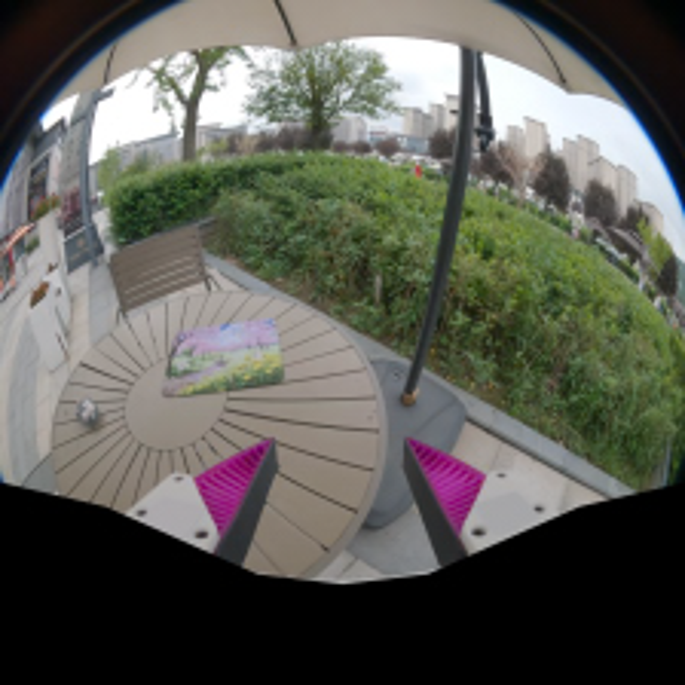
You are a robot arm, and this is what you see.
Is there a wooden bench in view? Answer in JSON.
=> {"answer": true}
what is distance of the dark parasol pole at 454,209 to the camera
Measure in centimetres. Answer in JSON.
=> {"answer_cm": 66.9}
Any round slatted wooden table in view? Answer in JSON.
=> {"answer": true}
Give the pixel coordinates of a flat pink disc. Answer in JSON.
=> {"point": null}
